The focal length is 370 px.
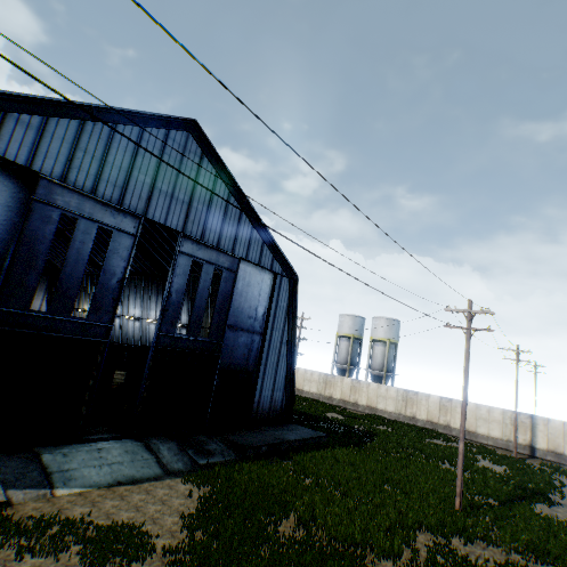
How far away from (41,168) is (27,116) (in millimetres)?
2000

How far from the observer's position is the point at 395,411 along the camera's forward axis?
140 feet

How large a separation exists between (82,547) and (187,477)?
635cm

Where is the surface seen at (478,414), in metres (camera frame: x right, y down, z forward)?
(20.18, 13.44, 37.23)

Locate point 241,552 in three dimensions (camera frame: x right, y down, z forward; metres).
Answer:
(-1.17, 7.72, 10.97)

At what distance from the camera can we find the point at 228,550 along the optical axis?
11014 millimetres

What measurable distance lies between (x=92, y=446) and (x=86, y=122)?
14155 millimetres

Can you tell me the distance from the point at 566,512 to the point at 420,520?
11.0 metres

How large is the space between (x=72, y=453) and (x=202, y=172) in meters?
15.0

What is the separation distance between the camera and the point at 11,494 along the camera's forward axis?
41.1ft

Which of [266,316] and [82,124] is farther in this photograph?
[266,316]

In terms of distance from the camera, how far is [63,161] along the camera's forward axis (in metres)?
15.9

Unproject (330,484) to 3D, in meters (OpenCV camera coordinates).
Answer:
(2.27, 9.43, 17.60)

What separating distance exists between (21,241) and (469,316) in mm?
20106

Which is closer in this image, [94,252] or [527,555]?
[527,555]

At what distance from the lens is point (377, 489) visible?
58.0ft

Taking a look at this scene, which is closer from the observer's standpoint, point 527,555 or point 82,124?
point 527,555

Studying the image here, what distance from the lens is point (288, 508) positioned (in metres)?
14.3

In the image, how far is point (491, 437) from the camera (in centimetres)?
3613

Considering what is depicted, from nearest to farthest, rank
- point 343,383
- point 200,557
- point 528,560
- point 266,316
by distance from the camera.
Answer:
point 200,557, point 528,560, point 266,316, point 343,383

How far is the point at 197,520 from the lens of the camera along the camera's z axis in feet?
40.0

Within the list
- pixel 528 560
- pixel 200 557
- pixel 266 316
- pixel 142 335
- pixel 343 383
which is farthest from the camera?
pixel 343 383

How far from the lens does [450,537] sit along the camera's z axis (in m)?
13.8
